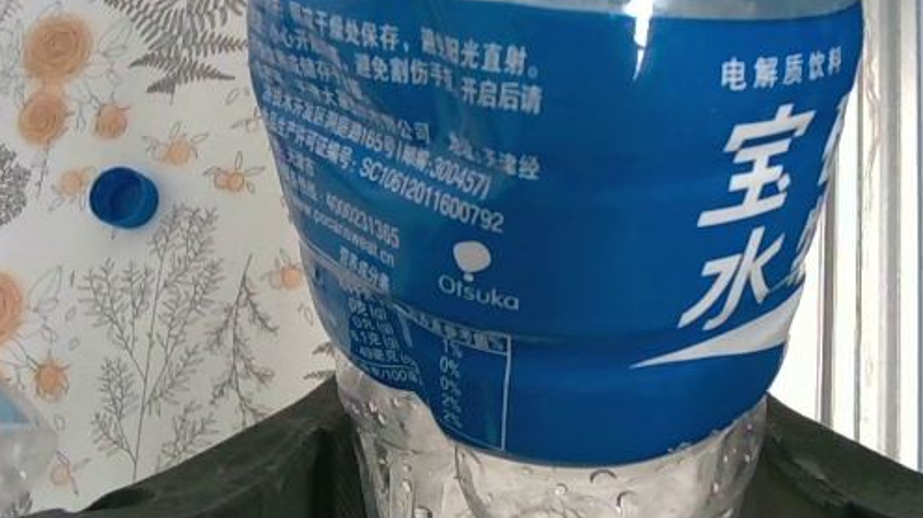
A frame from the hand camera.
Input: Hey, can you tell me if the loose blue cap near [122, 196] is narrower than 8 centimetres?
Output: yes
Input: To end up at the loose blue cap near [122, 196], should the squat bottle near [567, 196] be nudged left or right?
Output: left
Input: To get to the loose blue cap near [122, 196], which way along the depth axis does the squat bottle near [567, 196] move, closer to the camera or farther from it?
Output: farther
